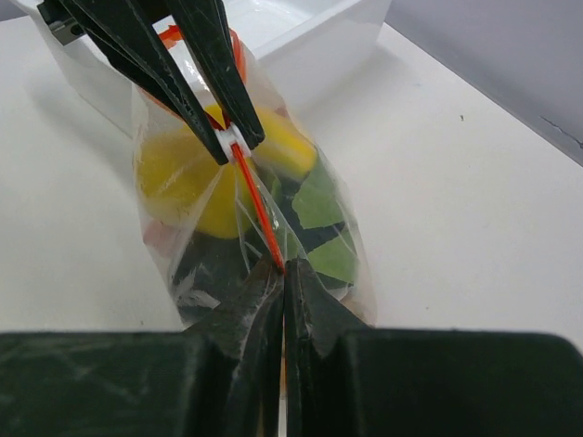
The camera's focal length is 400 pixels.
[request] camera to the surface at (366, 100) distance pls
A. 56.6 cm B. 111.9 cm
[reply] A
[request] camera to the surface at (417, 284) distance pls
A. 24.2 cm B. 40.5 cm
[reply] B
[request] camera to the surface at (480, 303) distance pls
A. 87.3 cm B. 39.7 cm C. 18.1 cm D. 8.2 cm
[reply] B
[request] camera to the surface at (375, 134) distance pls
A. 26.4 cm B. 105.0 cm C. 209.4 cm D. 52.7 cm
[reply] D
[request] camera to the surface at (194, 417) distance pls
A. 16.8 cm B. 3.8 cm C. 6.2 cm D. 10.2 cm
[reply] B
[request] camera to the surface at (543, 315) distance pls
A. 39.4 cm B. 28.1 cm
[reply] A
